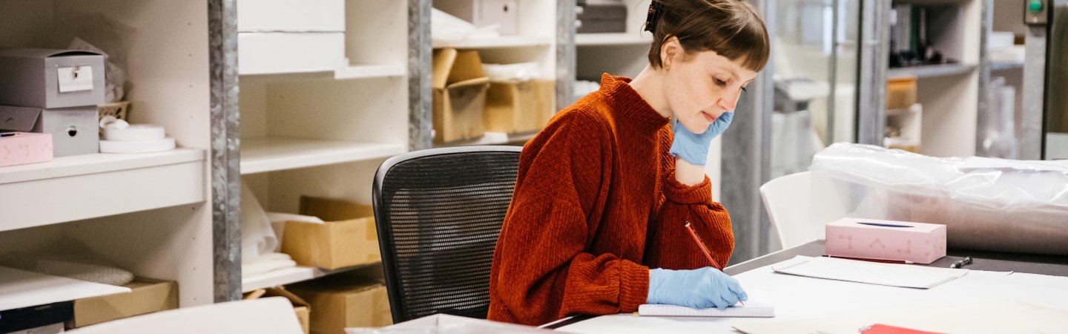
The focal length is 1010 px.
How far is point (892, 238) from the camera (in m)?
1.643
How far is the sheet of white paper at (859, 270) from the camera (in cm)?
152.6
